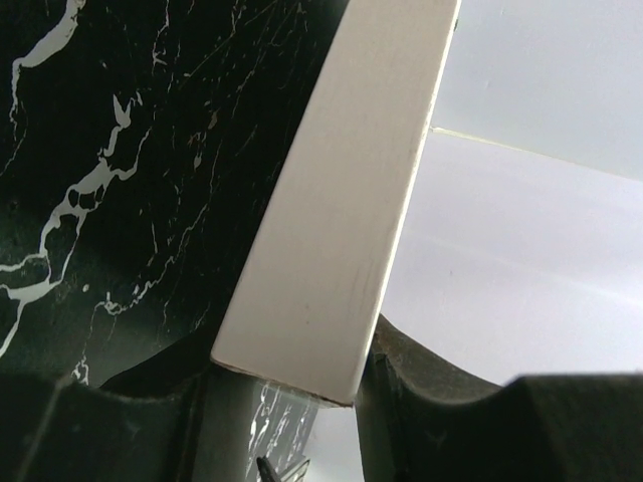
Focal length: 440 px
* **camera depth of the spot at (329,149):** 10cm.
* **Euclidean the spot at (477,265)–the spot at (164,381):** 88cm.
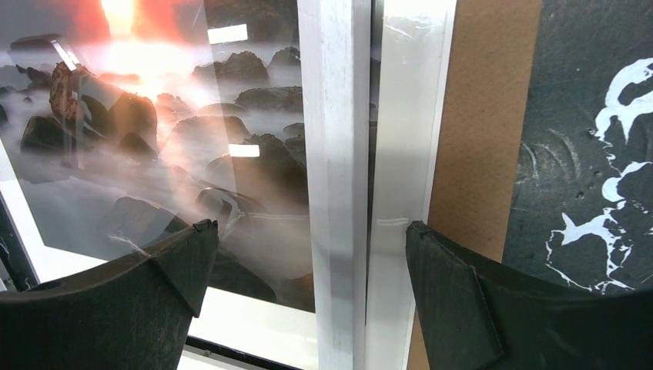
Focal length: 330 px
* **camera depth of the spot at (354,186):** 14cm.
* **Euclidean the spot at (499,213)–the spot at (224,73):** 14cm.
